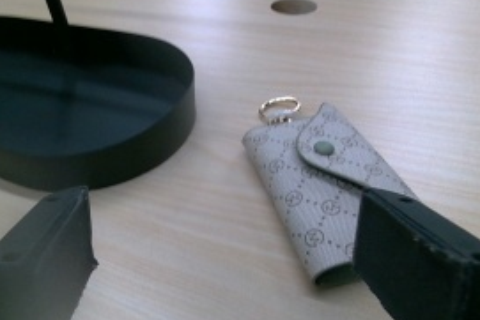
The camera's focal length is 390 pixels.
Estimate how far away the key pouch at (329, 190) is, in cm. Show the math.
Physical size ~ 6.1 cm
Edges: (280, 215), (386, 162)
Apparent size = sqrt((386 - 280)**2 + (215 - 162)**2) = 119 px
Distance from the camera = focal length * physical size / apparent size = 390 * 6.1 / 119 = 20.0 cm
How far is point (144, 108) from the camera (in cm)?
28.4
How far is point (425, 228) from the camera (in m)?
0.075
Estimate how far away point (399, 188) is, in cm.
18.2
